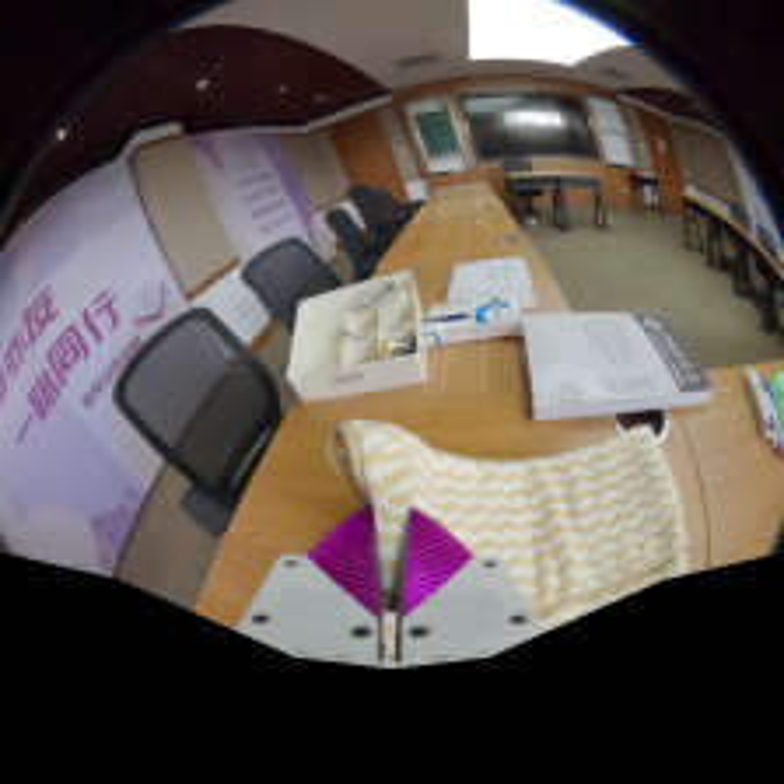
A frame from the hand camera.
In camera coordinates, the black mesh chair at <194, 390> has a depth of 78.1 cm.
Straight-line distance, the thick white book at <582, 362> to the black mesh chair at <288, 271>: 124.2 cm.
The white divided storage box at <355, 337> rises 10.4 cm from the work surface.
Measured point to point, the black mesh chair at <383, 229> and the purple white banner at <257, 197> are 203.7 cm apart.
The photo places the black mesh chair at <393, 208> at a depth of 265.4 cm.
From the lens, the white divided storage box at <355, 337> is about 46.8 cm away.
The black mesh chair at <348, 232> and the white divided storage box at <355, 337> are 146.1 cm apart.
